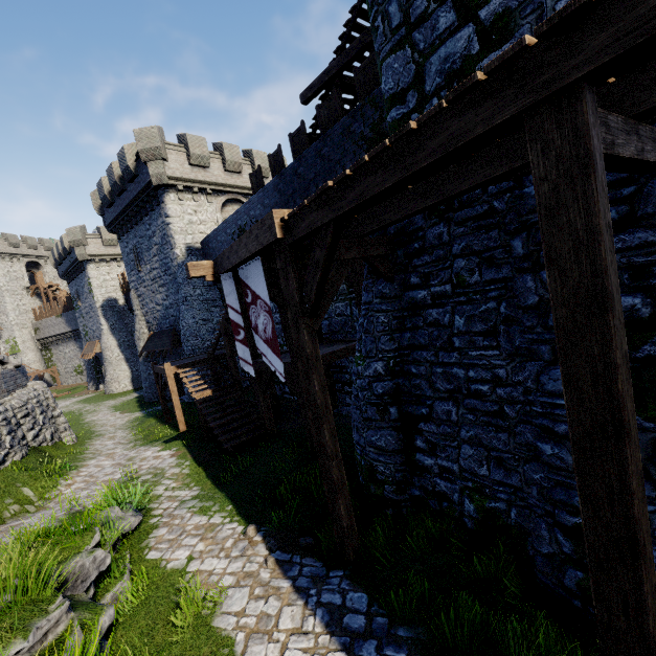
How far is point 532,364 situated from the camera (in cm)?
470

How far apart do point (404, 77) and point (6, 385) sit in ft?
58.6

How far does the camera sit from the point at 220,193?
924 inches

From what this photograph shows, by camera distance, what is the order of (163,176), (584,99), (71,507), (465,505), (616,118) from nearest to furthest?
(584,99) → (616,118) → (465,505) → (71,507) → (163,176)

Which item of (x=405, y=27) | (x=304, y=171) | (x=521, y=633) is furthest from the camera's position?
(x=304, y=171)

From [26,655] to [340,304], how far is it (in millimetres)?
11166

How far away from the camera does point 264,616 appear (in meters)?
4.96

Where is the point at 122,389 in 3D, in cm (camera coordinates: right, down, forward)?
(-2135, 644, 3470)

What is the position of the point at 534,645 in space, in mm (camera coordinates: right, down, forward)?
(2408, 3708, 3907)

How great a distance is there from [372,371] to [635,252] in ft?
14.2

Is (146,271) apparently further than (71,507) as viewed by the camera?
Yes

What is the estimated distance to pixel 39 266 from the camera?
53101 millimetres

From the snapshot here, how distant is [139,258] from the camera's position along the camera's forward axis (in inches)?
985

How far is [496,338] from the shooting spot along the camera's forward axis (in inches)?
204

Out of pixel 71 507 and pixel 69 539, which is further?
pixel 71 507

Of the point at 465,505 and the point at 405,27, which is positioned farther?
the point at 405,27

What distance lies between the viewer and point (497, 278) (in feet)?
16.6

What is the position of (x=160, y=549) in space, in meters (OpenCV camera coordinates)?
(-3.50, 4.64, 6.95)

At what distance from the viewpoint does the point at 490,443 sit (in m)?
5.19

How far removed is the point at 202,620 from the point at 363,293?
630 centimetres

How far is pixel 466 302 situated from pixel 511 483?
2.82m

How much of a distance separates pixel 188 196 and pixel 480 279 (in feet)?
70.5

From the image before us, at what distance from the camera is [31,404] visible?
566 inches
